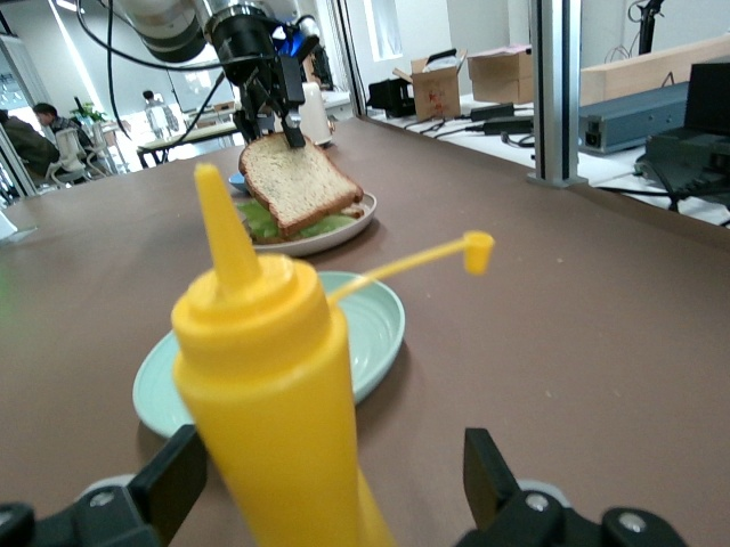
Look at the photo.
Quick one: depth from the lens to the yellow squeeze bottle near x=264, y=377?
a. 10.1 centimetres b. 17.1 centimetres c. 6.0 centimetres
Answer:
a. 10.1 centimetres
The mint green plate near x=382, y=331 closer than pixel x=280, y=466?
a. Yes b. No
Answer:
b. No
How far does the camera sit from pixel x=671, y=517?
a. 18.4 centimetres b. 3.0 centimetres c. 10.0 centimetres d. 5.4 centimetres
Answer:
a. 18.4 centimetres
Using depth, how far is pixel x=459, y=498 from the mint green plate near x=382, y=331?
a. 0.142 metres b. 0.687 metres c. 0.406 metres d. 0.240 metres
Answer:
a. 0.142 metres
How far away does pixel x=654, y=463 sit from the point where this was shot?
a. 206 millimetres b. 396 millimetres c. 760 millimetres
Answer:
a. 206 millimetres
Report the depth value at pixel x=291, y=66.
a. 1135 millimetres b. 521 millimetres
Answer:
b. 521 millimetres
